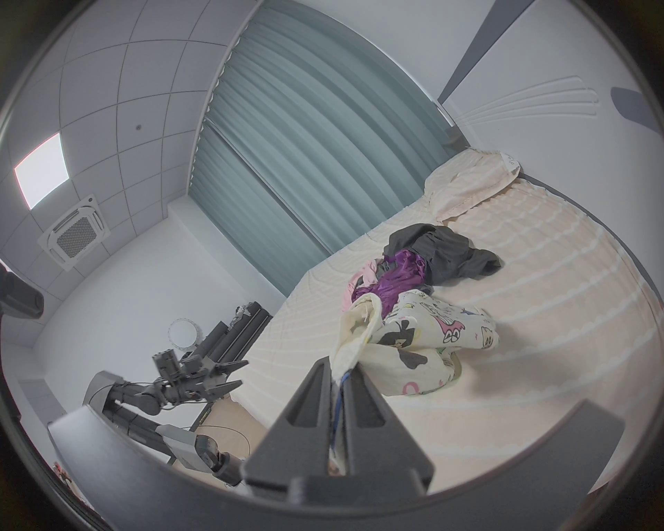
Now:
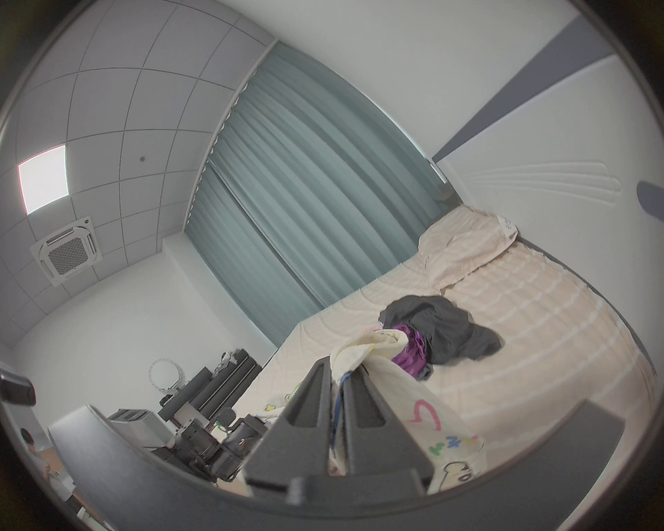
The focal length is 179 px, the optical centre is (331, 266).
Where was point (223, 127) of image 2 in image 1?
[218, 83]
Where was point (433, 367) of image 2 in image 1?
[433, 287]
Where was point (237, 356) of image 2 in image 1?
[250, 309]
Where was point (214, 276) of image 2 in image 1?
[223, 234]
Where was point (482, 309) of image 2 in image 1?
[483, 236]
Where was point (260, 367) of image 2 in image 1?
[272, 316]
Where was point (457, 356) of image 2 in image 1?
[457, 276]
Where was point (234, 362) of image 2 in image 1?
[248, 314]
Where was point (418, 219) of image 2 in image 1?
[426, 165]
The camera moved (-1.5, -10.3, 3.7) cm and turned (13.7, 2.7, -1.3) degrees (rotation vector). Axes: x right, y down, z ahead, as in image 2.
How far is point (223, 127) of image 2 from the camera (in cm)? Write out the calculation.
In image 1: (218, 83)
Lens distortion: too large to triangulate
Estimated depth ≈ 169.1 cm
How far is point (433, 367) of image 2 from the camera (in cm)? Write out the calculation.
In image 1: (433, 287)
Lens distortion: too large to triangulate
Estimated depth ≈ 42.6 cm
